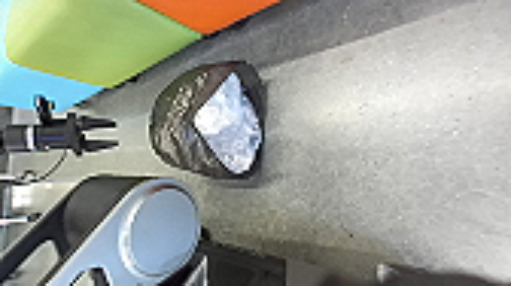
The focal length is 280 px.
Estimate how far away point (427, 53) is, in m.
0.550
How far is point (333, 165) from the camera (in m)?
0.640
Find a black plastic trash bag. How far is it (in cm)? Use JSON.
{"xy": [208, 111], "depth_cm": 61.2}
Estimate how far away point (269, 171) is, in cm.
74.3
